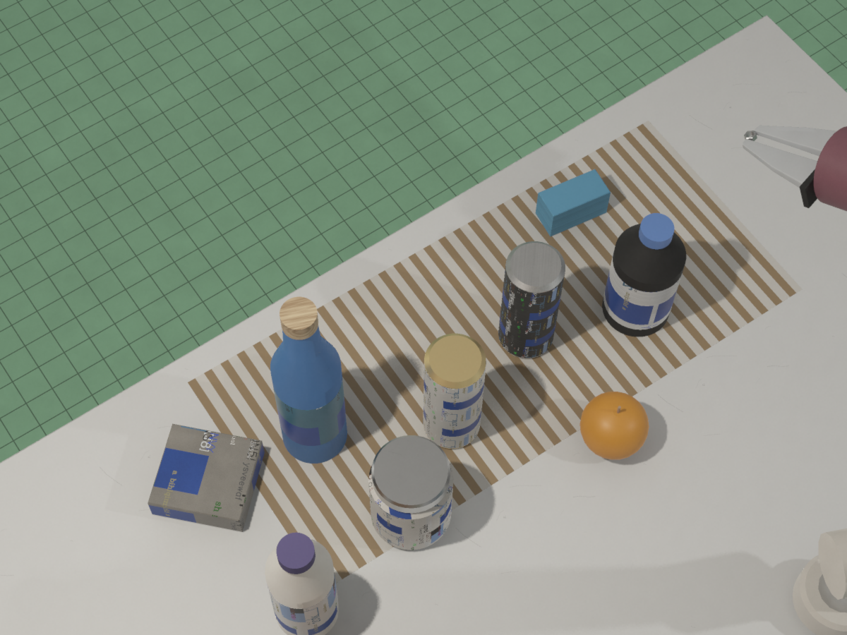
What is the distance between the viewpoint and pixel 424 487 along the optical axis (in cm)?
124.6

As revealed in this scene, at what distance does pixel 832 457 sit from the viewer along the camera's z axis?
4.502 ft

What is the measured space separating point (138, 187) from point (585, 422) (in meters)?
1.148

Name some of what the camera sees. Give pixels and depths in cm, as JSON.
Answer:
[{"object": "can", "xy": [531, 298], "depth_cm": 131.4}, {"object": "box", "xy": [207, 478], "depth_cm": 132.7}]

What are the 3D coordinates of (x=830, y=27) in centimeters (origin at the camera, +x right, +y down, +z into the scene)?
(66.9, -47.8, 244.7)

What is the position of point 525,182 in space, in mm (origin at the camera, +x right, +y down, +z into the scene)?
(104, -138, 1517)

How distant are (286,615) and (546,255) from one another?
15.15 inches

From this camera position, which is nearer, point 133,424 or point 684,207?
point 133,424

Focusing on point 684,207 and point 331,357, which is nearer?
point 331,357

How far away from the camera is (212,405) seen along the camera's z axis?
1.393m

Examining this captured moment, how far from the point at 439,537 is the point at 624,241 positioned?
0.315m

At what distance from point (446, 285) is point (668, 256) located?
0.234m

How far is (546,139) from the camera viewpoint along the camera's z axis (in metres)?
2.334

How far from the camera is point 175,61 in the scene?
2402 mm

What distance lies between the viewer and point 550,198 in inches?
57.54

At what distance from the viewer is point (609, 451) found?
133.4 centimetres

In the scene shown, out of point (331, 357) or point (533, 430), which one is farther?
point (533, 430)

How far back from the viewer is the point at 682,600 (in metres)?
1.306
